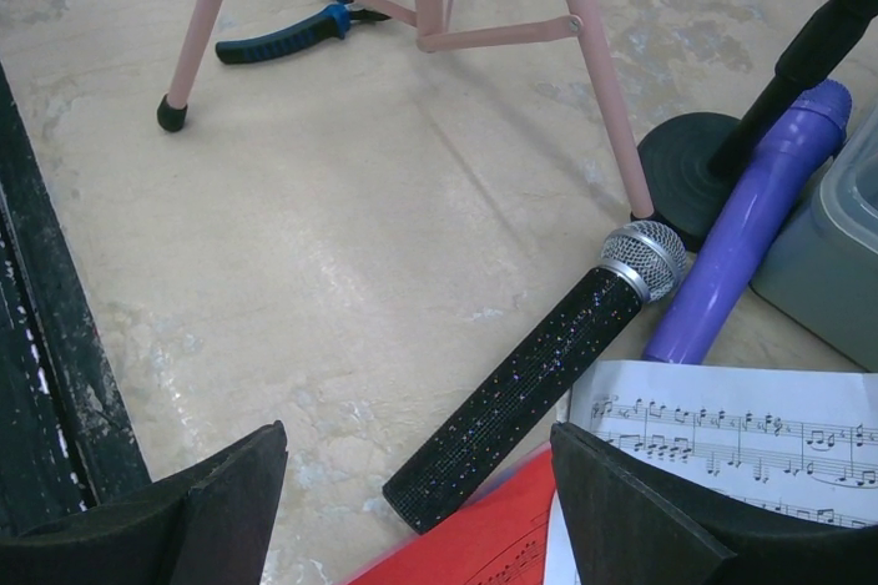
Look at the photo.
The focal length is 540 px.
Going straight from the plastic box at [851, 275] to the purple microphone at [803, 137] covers 104 millimetres.
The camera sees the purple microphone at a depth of 327 millimetres.
